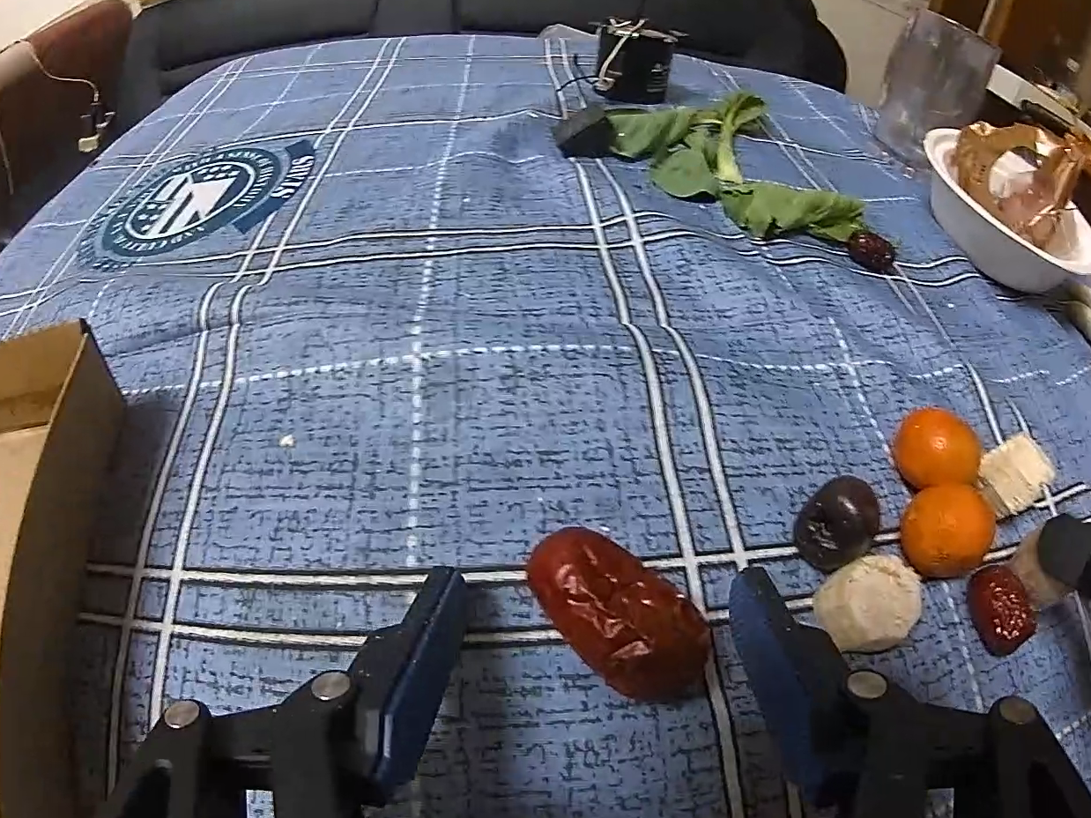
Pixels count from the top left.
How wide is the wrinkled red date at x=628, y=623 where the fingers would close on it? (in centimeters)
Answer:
2.4 cm
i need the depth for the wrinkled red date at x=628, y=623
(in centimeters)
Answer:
10.5 cm
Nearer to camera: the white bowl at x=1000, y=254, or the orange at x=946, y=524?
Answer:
the orange
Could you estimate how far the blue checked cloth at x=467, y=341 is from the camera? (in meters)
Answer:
0.171 m
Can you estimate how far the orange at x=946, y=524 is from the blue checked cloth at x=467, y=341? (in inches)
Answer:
6.2 in
